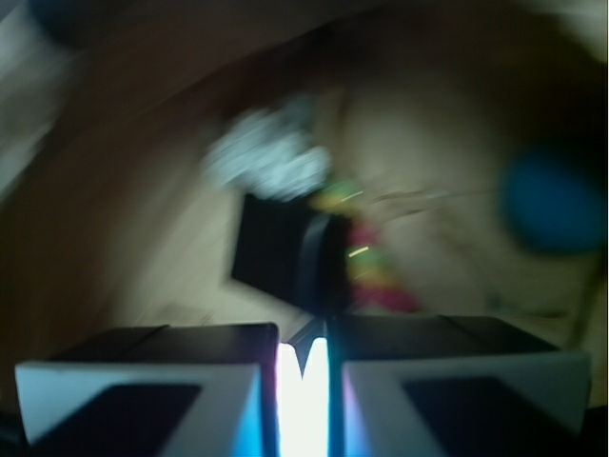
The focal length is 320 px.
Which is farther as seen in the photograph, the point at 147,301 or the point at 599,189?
the point at 147,301

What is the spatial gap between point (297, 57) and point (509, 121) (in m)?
0.093

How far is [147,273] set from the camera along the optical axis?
0.151 meters

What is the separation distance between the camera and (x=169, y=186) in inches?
5.77

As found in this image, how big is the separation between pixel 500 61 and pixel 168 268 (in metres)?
0.172

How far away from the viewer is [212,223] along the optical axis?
144 mm

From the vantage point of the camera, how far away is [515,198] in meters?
0.118

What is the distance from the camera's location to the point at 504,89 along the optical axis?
120 mm

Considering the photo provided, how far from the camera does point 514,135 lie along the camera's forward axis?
11.9cm

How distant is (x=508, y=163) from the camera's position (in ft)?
0.392

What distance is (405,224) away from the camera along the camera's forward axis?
128mm

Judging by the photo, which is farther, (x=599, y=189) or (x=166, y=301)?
(x=166, y=301)

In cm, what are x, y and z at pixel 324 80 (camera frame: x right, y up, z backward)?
(1.6, 6.6, -13.5)

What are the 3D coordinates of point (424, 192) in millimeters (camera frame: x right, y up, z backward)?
(55, 16, -127)

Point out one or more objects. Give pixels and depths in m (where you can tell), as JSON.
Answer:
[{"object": "blue ball", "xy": [555, 201], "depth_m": 0.114}, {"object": "coloured rope", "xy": [377, 277]}, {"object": "crumpled pale wad", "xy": [266, 157]}]

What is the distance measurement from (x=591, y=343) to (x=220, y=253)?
15.9 centimetres
